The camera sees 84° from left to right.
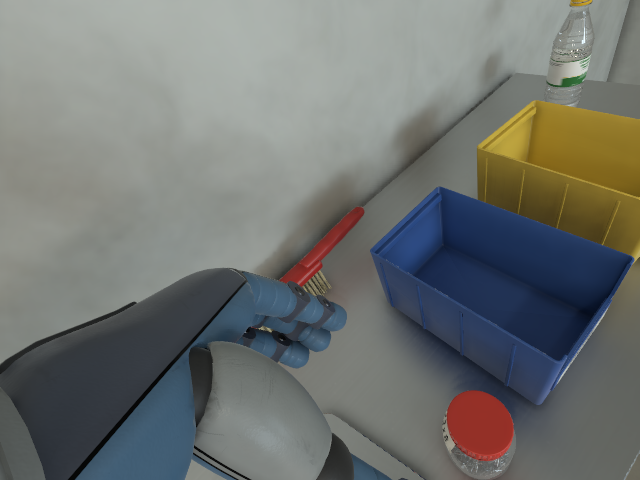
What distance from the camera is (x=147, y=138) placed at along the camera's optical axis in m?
0.42

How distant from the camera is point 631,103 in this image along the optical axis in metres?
0.69

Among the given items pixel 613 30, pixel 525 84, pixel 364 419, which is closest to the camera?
pixel 364 419

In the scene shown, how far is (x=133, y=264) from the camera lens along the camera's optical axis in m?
0.47

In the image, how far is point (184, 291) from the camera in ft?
0.30

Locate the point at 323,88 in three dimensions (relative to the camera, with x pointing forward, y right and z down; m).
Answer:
(0.548, 0.005, -0.236)

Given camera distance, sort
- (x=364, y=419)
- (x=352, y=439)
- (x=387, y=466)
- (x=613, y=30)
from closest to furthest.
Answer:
(x=387, y=466)
(x=352, y=439)
(x=364, y=419)
(x=613, y=30)

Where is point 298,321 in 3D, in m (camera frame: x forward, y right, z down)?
(0.175, -0.011, 0.041)

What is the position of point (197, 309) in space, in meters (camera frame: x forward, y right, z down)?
(0.088, -0.030, 0.017)

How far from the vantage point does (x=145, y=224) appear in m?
0.46

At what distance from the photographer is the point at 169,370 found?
0.07 meters

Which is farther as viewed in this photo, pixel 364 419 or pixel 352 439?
pixel 364 419

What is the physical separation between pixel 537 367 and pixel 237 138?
0.45m

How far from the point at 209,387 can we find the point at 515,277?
52.9 centimetres

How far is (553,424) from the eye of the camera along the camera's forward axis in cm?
38.5

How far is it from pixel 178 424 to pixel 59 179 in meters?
0.42

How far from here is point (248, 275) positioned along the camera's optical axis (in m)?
0.13

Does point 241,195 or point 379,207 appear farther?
point 379,207

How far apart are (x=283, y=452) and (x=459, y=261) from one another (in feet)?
1.75

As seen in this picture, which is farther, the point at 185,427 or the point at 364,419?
the point at 364,419

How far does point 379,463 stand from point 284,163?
0.42 m

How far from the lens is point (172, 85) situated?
1.348ft

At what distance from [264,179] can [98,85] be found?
0.24m
